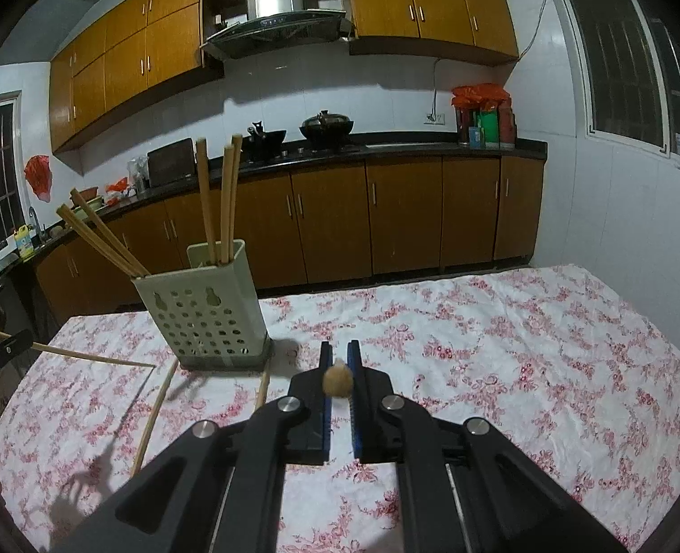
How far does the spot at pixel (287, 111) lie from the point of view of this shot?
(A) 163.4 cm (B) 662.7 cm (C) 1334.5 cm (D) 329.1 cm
A
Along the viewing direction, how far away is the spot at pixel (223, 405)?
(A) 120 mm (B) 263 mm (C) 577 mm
B
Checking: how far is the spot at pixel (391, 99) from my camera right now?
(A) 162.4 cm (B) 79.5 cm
A
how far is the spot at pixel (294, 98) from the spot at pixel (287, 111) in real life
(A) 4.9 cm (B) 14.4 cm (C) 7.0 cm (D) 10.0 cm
D
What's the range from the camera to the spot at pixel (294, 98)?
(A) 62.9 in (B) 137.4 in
A
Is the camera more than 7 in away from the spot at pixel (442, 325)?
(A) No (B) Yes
B
